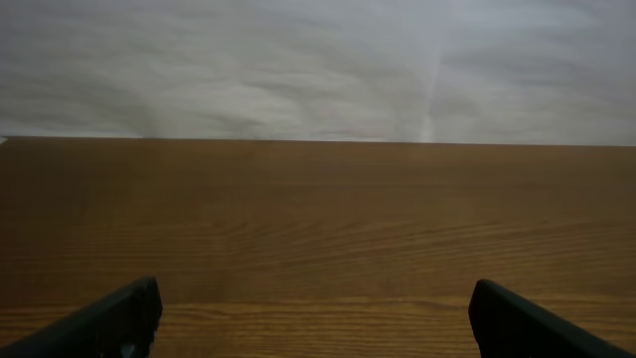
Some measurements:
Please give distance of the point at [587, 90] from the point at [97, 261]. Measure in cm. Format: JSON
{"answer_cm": 86.2}

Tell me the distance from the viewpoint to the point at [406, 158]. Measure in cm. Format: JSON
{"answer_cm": 59.6}

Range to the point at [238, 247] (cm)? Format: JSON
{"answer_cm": 37.1}

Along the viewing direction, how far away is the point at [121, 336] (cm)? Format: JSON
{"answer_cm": 8.4}

